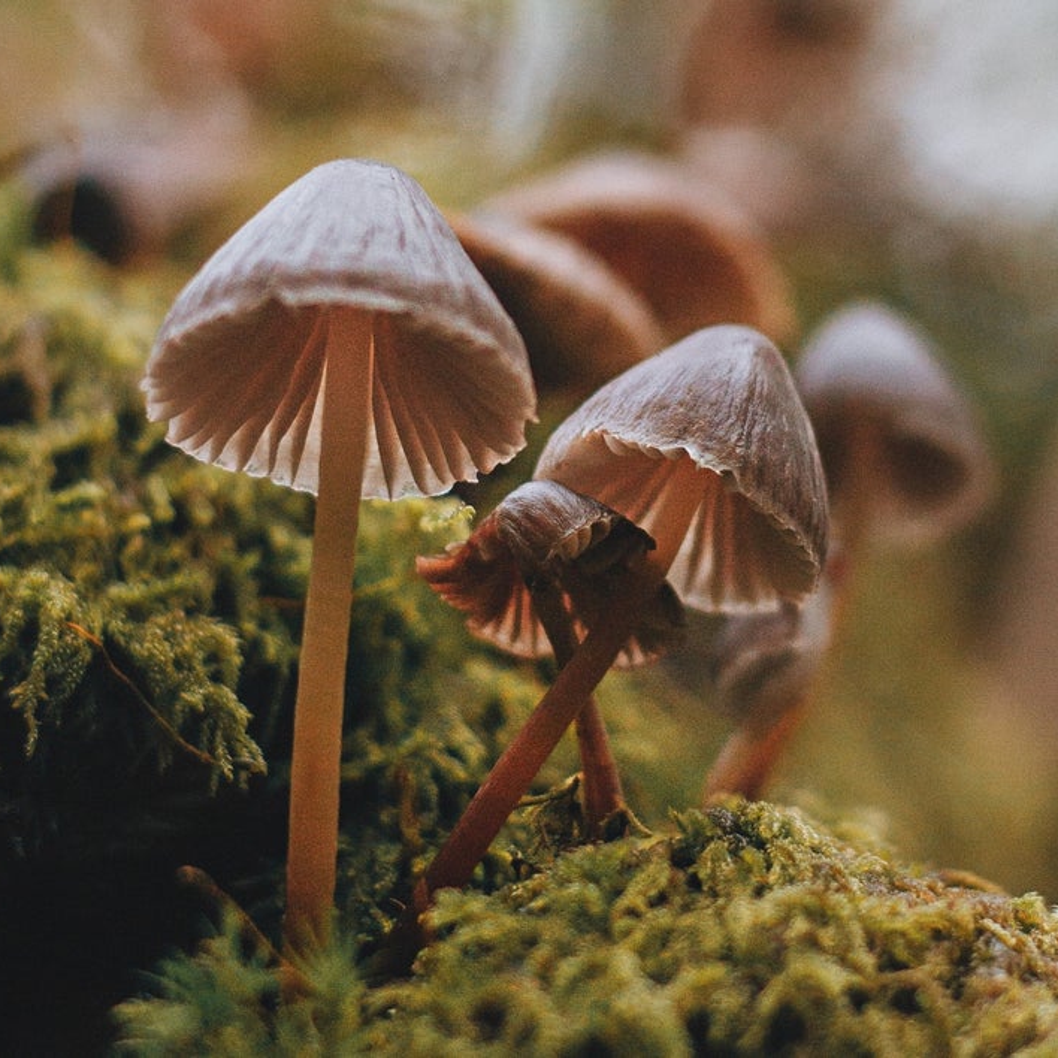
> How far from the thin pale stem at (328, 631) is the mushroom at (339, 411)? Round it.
1 cm or so.
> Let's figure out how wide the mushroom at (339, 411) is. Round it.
It's about 2 cm across.
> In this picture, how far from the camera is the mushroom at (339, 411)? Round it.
Close to 6 cm.
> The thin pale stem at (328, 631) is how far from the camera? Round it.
6 cm, roughly.
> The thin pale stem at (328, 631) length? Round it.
Maybe 3 cm.
